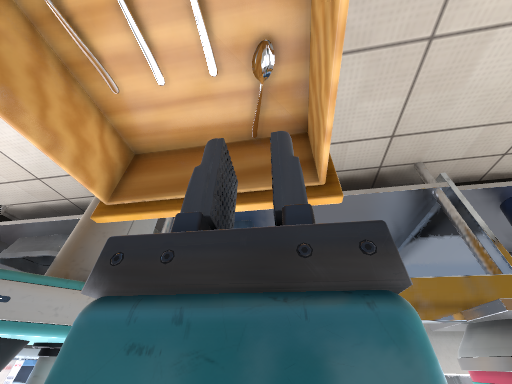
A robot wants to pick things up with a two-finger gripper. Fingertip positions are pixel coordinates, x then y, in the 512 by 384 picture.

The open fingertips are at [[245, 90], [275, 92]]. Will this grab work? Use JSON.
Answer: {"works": true}

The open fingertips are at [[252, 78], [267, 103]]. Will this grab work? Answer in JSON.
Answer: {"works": false, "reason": "slips"}

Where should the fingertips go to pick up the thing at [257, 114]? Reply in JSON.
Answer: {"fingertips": [[249, 96], [268, 97]]}

